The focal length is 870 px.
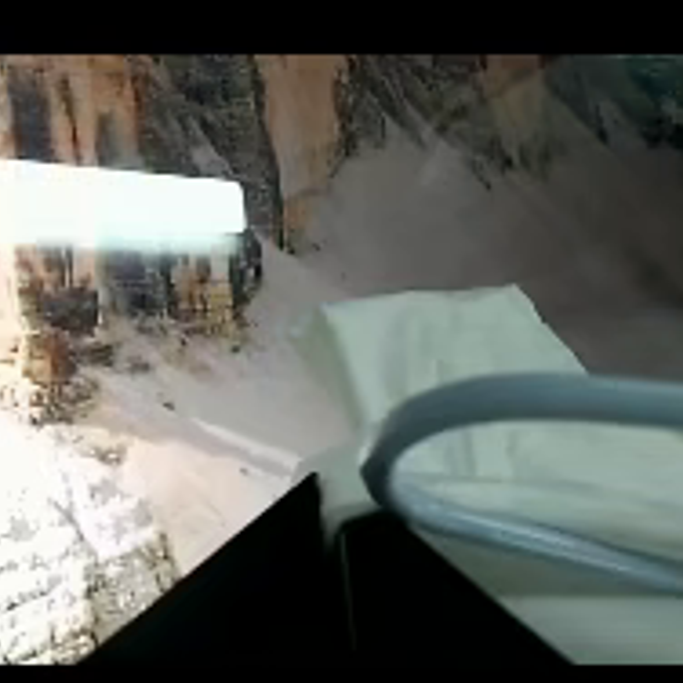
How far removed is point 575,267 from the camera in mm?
707

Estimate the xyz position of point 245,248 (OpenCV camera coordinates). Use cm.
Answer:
(-5.9, -5.7, 54.0)

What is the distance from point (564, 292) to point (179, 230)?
0.326 meters

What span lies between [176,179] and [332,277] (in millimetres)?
121

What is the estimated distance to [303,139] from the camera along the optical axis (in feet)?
1.901

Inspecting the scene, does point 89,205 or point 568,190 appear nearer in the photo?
point 89,205

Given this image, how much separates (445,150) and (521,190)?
3.04 inches

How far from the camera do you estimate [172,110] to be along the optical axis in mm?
527

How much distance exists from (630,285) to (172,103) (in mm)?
413

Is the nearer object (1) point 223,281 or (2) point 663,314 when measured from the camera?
(1) point 223,281

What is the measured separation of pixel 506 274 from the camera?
66.4 centimetres

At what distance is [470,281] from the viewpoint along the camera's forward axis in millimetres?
642

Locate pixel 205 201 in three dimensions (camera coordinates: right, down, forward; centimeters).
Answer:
(-8.2, -8.5, 52.8)

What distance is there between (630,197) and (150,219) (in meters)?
0.439

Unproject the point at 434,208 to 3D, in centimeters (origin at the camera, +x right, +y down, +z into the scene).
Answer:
(6.6, -9.5, 63.4)

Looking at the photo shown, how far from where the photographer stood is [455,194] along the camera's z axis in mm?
648

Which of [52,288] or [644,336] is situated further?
[644,336]

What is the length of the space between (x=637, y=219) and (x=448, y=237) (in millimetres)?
213

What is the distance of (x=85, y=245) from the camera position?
48.1 cm

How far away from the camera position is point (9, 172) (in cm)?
46.3

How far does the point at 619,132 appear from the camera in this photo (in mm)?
766
